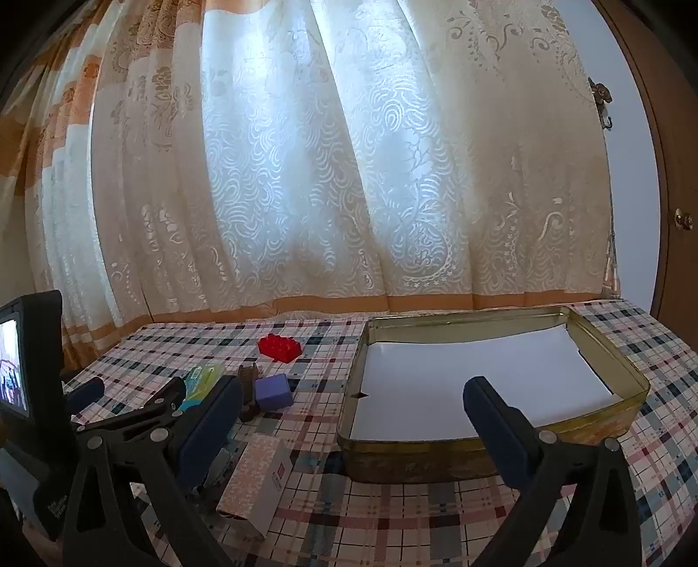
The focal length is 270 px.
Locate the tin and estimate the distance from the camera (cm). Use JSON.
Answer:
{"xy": [410, 458], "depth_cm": 15.4}

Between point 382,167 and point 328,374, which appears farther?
point 382,167

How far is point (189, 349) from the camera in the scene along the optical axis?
0.415 metres

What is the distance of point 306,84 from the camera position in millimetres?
314

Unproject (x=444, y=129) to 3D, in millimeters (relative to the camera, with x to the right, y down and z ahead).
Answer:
(137, -254, 322)

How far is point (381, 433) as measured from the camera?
21.3 cm

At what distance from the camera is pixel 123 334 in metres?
0.544

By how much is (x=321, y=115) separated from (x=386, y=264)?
262mm

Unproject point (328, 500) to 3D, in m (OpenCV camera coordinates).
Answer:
(-0.018, 0.149, 0.159)

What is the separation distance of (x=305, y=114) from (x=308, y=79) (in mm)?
65

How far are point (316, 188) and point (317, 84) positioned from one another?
0.580 feet

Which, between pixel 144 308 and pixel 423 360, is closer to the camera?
pixel 423 360

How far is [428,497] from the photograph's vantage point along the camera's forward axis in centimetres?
15.1

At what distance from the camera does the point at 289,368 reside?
34.1 cm

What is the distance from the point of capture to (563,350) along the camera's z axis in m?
0.259

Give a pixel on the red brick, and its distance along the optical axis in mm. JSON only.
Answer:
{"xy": [278, 347], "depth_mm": 364}

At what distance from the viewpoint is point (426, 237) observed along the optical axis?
396 millimetres

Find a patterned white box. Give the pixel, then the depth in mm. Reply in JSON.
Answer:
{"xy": [257, 479], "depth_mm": 140}

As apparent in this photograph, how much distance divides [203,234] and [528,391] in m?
0.554

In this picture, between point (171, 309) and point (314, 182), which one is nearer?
point (314, 182)
